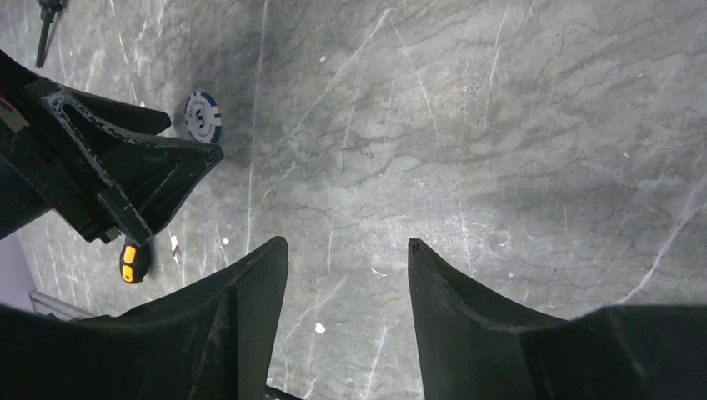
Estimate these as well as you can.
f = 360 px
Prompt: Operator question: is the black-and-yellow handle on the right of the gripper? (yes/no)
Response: No.

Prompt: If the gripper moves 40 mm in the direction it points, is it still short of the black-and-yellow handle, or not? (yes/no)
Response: Yes.

